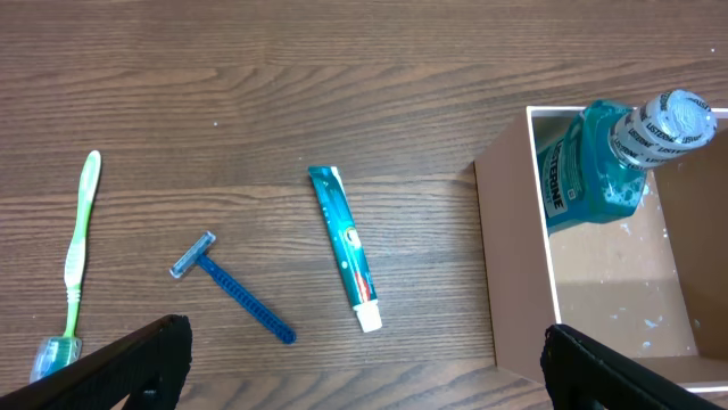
> left or right to line up w/ the blue razor at <246, 298>? Reply in plain English.
Easy: left.
> Forward distance along the gripper's pointing direction, fingertips to the blue razor at <246, 298>? Reply in plain English.
Close to 6.5 inches.
> how far the toothpaste tube at <345, 246> from gripper fingers
Reply in plain English.
8.2 inches, roughly.
> Please say if the green toothbrush at <74, 268> is on the left or right of the tool. Reply in plain English.
I'd say left.
